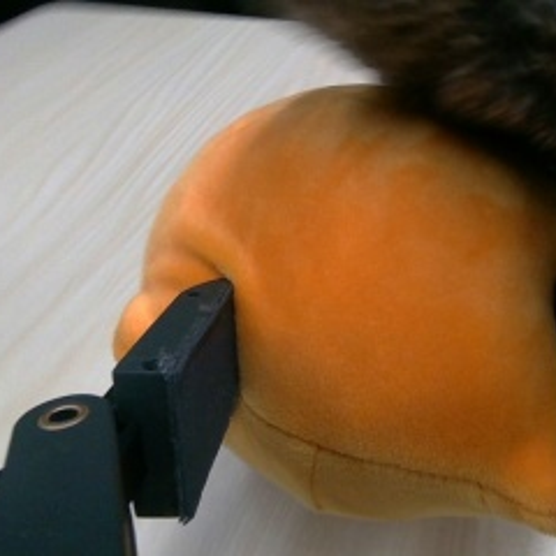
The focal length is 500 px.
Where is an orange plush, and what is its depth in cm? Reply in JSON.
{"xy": [392, 242], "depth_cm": 8.4}
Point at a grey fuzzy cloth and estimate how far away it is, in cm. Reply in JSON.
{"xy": [536, 82], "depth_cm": 7.7}
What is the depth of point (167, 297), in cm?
9.8
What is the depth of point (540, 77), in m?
0.070
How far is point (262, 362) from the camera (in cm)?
9.1
